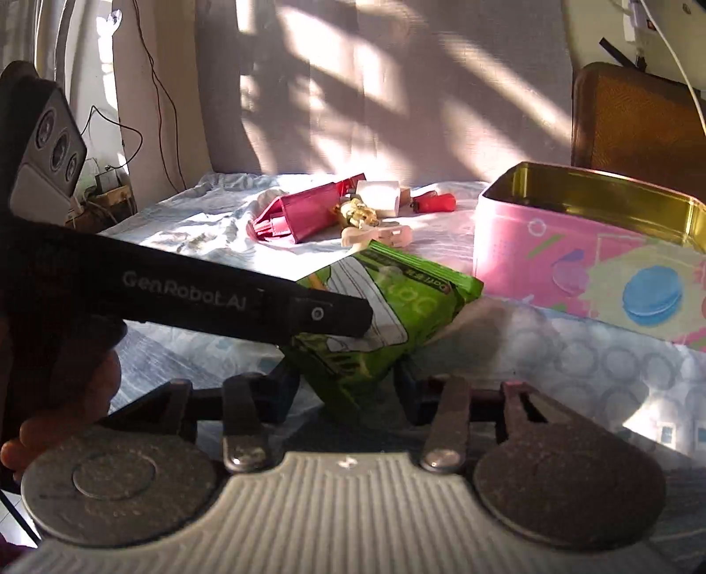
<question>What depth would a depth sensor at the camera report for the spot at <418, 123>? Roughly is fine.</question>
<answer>approx. 488 mm</answer>
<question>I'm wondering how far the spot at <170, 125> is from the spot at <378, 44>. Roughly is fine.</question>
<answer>approx. 568 mm</answer>
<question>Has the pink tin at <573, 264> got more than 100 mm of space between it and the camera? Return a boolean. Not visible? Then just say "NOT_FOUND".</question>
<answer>true</answer>
